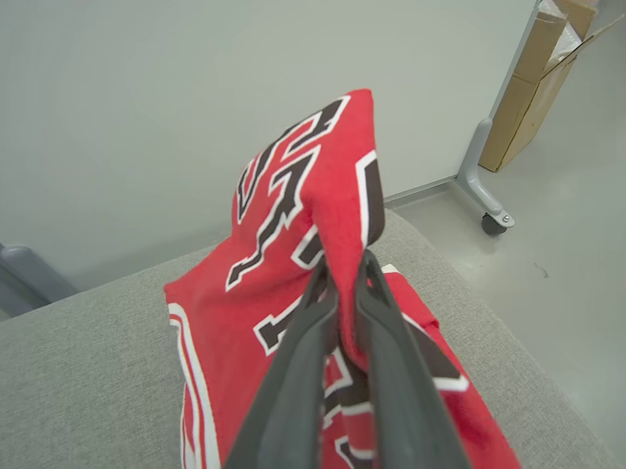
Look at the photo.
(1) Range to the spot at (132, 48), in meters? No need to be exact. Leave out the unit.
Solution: 0.40
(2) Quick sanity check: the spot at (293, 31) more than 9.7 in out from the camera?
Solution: yes
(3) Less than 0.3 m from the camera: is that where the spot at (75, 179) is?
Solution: no
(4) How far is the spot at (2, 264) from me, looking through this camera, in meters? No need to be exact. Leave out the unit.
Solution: 0.53
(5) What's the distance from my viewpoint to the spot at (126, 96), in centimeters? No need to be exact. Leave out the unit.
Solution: 44
